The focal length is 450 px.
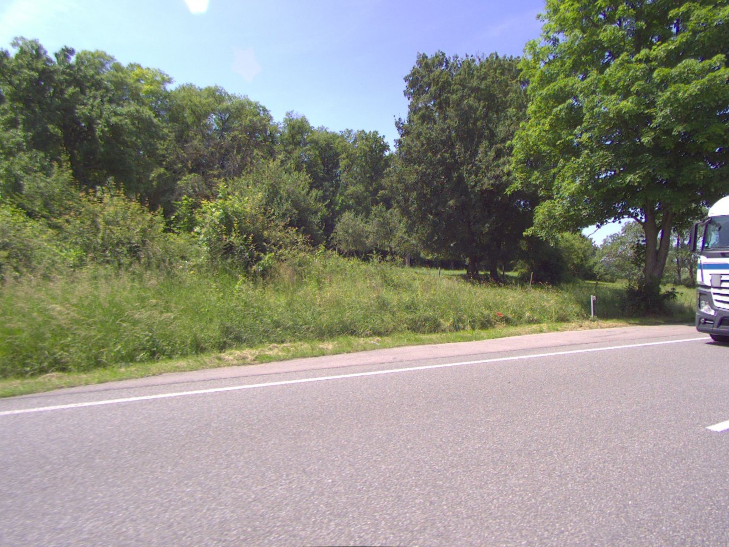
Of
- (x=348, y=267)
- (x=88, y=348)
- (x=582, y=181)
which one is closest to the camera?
(x=88, y=348)

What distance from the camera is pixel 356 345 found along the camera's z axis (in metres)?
9.26

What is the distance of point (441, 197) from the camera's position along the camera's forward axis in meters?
27.8

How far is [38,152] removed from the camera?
26287 mm

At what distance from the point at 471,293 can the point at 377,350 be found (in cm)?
990

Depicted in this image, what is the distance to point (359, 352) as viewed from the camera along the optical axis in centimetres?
844

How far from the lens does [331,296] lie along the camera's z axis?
1316cm

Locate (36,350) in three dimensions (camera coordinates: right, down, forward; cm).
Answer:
(-606, 137, 816)

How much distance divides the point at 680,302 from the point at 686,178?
1269 cm

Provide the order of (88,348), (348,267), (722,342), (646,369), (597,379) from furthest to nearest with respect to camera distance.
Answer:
(348,267) > (722,342) > (88,348) > (646,369) > (597,379)

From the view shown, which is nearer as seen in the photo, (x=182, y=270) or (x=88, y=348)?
(x=88, y=348)

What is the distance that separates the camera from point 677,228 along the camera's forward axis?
73.1 feet

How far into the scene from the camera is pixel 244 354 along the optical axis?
780 cm

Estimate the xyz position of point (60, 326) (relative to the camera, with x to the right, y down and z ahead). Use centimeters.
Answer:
(-599, 100, 873)

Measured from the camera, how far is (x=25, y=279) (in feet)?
29.9

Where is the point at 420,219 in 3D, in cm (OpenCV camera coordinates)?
(356, -332, 2894)

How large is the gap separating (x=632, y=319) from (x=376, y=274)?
33.2 feet

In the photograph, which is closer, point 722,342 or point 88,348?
point 88,348

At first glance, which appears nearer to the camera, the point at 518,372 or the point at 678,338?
the point at 518,372

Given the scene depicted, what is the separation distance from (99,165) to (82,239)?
22.6 meters

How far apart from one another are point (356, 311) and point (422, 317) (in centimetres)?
264

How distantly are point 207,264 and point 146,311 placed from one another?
3514mm

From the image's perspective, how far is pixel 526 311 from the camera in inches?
724
